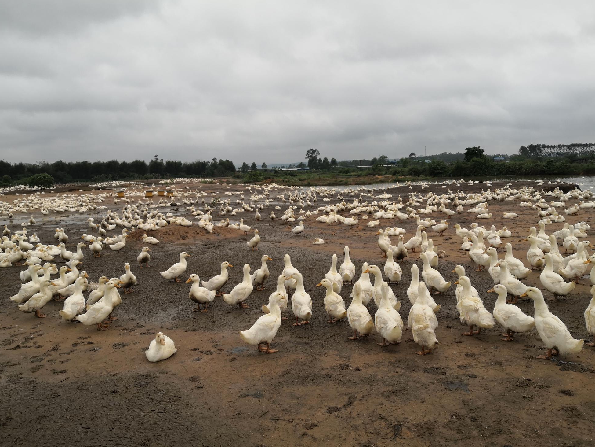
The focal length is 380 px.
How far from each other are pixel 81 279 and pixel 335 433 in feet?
25.1

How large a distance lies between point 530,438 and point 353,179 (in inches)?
2827

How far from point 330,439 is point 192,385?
2.42m

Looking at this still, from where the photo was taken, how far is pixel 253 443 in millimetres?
4563

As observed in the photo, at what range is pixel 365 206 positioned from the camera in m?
28.2

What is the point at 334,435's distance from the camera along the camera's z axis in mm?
4596

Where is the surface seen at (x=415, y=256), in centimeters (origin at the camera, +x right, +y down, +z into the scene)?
(429, 122, 1371)

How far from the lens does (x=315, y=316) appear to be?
847 centimetres

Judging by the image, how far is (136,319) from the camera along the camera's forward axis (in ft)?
29.3

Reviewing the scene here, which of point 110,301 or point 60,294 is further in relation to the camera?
point 60,294

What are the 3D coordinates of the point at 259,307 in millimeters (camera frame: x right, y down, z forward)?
(-919, 2063, 9265)

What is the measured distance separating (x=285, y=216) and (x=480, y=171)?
54.6 m

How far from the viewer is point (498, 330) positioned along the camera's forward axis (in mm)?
7274

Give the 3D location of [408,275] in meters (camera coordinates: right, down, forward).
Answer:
(3.38, 1.57, 11.52)

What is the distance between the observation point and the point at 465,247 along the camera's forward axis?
13130 mm

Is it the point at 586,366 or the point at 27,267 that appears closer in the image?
the point at 586,366

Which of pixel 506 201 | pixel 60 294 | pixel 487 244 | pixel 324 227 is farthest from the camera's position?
pixel 506 201

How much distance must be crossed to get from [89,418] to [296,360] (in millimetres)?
3117

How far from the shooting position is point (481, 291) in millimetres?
9441

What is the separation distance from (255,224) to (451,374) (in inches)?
770

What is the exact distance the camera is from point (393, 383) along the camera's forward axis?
18.2 feet

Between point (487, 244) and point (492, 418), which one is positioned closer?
point (492, 418)

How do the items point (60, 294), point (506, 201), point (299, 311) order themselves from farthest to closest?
point (506, 201) → point (60, 294) → point (299, 311)
